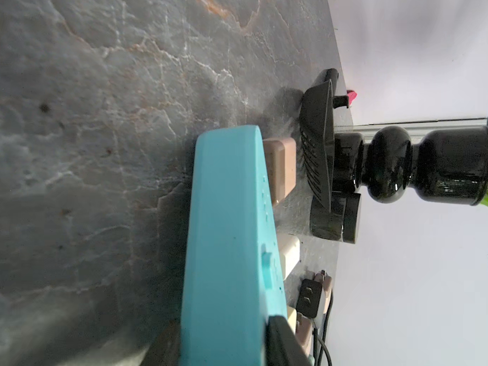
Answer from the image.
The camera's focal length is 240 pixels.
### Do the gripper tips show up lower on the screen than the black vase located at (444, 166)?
Yes.

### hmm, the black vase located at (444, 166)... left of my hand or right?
Right.

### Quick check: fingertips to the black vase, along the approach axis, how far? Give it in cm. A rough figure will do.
~20 centimeters.

